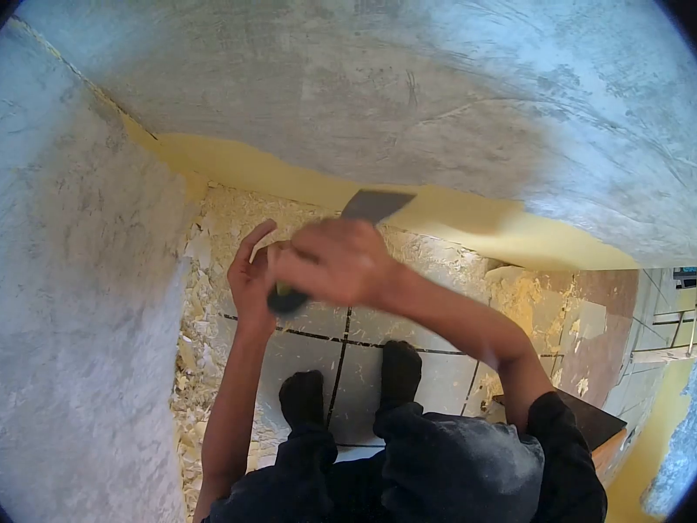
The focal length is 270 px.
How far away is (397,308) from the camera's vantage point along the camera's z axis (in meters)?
0.27

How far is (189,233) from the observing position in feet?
1.57

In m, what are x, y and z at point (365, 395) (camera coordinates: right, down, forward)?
(0.041, 0.307, 0.563)

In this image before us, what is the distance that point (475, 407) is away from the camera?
603 millimetres

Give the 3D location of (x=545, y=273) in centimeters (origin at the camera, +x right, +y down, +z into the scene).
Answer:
(58.9, 3.2, 64.2)

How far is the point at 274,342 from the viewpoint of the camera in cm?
55.1

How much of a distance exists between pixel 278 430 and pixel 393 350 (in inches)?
13.44

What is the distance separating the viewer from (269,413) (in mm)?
540

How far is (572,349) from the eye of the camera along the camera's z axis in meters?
0.66

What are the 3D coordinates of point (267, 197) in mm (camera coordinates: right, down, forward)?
(-167, -134, 531)

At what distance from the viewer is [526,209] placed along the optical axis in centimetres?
26.4

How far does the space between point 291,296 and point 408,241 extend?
0.43m

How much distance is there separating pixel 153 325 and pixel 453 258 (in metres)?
0.64

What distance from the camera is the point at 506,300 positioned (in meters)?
0.62

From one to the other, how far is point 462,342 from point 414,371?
30.0 cm

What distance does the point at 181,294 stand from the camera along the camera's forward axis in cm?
49.1
